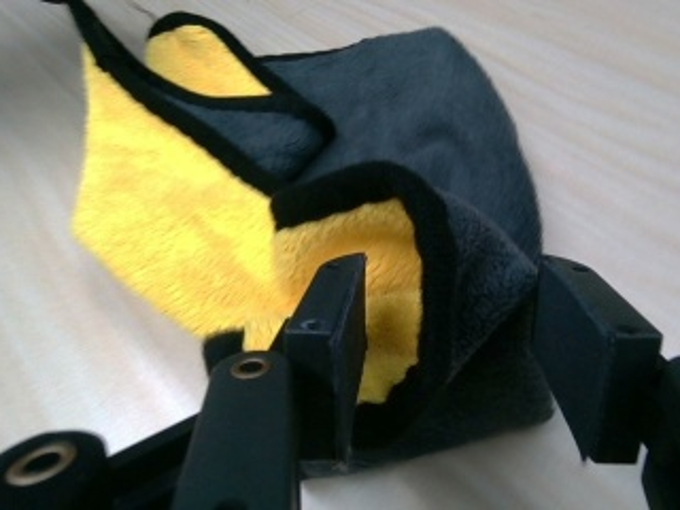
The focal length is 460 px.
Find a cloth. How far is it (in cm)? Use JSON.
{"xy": [273, 164], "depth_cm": 20.2}
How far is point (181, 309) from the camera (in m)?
0.16
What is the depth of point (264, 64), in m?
0.26
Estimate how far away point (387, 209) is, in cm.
10.5
